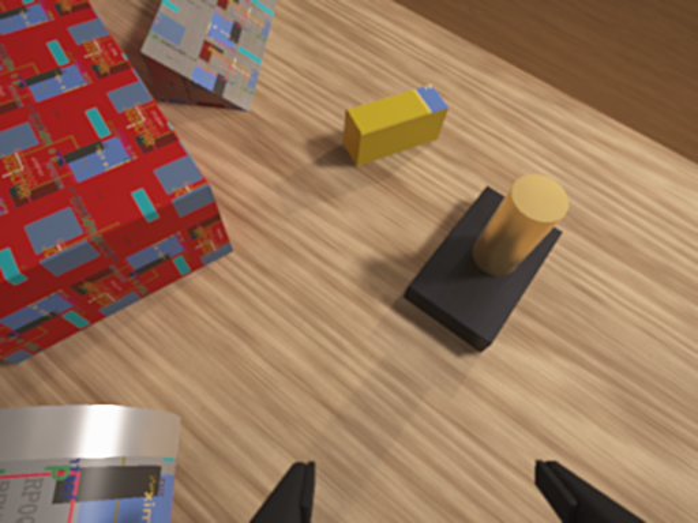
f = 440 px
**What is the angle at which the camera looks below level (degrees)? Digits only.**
63

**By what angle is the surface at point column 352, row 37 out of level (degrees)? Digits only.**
0

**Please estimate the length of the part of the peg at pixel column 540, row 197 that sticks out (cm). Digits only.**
5

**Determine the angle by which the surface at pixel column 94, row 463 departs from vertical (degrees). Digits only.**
56

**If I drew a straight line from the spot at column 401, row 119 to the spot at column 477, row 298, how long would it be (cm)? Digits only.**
11

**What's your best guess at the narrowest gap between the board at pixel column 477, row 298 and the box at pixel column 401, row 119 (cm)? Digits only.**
5

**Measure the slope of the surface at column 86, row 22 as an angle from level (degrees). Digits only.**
0

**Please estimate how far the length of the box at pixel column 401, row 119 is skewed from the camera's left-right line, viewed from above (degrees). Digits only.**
25

